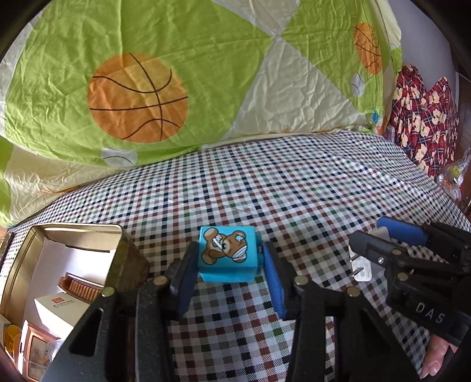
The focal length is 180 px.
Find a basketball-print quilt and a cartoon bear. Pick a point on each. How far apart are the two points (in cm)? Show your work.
Basketball-print quilt: at (107, 86), depth ≈ 17.5 cm
Cartoon bear: at (231, 246), depth ≈ 11.4 cm
Difference across the image ≈ 26.5 cm
Depth difference = 17.5 − 11.4 = 6.1 cm
Straight-line distance = √(difference across the image² + depth difference²) = √(26.5² + 6.1²) = 27.2 cm
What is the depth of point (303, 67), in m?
0.248
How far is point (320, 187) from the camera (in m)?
0.227
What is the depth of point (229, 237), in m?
0.119
